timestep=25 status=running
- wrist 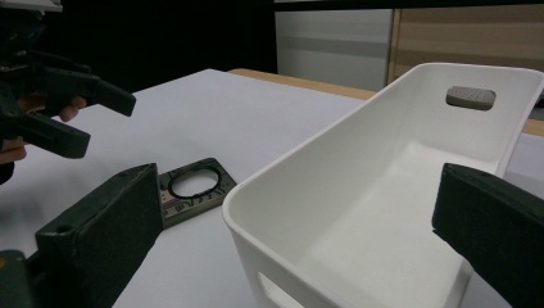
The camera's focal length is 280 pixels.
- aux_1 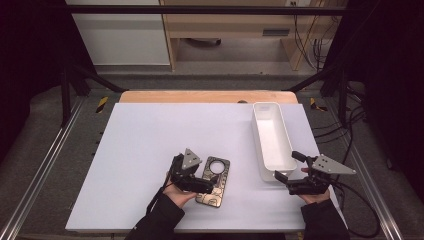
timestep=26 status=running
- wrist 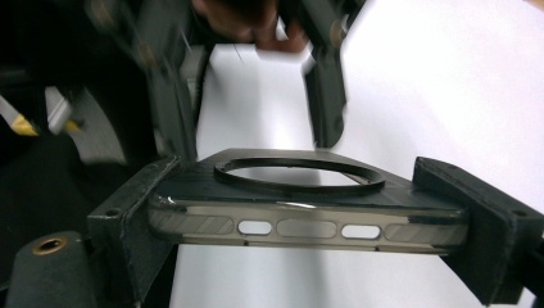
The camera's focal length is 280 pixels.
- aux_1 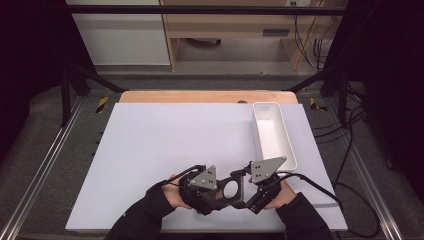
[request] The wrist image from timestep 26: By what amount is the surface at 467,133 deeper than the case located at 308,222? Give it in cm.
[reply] 19 cm
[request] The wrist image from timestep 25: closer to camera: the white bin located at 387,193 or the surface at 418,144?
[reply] The white bin located at 387,193
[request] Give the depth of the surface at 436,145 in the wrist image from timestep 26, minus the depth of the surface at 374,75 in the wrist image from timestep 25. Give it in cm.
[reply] -126 cm
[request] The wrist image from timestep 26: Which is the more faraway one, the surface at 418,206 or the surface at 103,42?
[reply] The surface at 103,42
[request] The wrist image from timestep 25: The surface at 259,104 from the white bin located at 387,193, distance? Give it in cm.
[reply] 30 cm
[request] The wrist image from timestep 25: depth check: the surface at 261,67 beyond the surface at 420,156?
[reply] Yes
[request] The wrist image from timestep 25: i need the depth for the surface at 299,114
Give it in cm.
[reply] 44 cm
